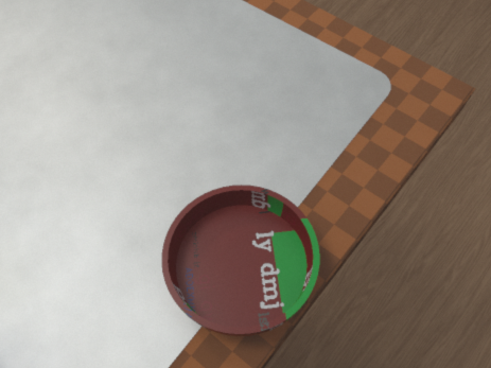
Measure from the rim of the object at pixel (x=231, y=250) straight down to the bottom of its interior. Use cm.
1.8 centimetres
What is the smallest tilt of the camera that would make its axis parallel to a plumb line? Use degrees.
29°
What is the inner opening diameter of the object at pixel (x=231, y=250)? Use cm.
8.7 centimetres
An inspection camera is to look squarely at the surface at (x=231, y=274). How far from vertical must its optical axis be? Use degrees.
0°
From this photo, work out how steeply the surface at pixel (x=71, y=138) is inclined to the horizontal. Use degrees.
0°
